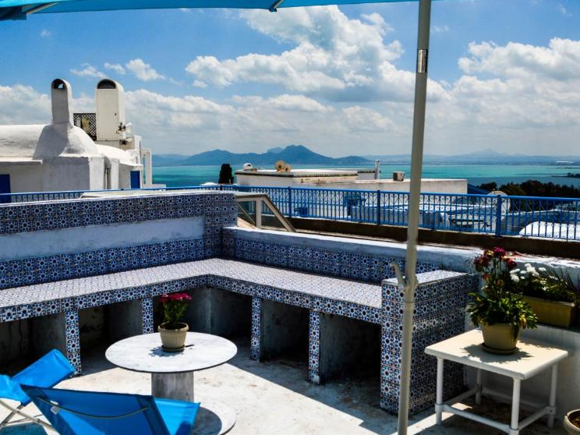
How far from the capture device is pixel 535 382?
528 cm

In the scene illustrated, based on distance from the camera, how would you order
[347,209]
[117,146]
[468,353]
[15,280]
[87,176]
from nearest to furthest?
[468,353] → [15,280] → [347,209] → [87,176] → [117,146]

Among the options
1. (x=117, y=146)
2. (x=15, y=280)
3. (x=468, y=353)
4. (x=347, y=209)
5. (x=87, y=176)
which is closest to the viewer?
(x=468, y=353)

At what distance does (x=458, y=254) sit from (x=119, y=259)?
3.89 m

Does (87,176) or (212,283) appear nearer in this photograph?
(212,283)

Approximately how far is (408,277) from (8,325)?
4830mm

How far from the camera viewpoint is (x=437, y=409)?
5.01 metres

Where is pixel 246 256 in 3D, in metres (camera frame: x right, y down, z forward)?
(-0.56, 0.51, 7.98)

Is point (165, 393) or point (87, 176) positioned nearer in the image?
point (165, 393)

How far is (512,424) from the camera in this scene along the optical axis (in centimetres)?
453

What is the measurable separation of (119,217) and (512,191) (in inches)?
1111

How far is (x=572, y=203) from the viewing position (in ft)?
34.8

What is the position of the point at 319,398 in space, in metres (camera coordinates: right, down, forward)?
(0.26, 1.63, 5.54)

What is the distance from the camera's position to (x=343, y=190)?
44.4ft

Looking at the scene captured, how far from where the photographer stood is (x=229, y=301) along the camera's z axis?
7.44 metres

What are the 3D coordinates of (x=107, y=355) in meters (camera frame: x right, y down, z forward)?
(-1.44, 1.08, 4.81)

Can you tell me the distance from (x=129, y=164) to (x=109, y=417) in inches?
894

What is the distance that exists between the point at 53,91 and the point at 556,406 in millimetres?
18694

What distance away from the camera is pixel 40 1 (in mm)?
2985

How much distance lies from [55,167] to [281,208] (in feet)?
30.9

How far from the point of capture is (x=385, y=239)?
12978mm

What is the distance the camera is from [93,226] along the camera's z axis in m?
7.05

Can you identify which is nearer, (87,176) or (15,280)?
(15,280)
